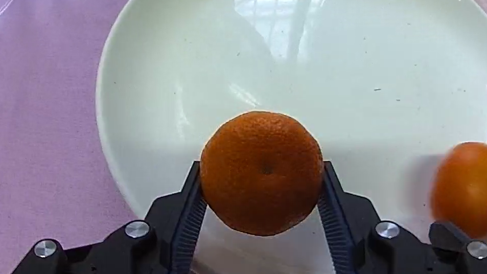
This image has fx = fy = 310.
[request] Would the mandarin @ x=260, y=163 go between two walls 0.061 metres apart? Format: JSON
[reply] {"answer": true}
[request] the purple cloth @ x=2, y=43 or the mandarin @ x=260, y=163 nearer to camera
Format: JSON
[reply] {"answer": "mandarin"}
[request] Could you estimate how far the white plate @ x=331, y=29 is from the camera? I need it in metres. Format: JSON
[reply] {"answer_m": 0.202}
